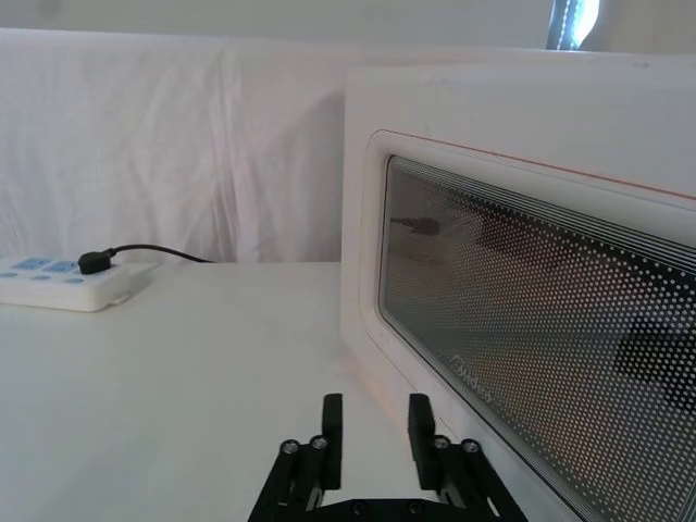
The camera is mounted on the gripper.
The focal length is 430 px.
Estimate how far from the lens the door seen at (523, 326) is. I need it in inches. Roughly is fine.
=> About 8 inches
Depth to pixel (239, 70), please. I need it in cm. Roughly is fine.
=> About 59 centimeters
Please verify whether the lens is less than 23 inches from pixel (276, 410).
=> Yes
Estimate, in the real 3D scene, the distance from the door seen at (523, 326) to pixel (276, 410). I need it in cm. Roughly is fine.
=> About 21 centimeters
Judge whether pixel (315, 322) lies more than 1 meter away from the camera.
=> No
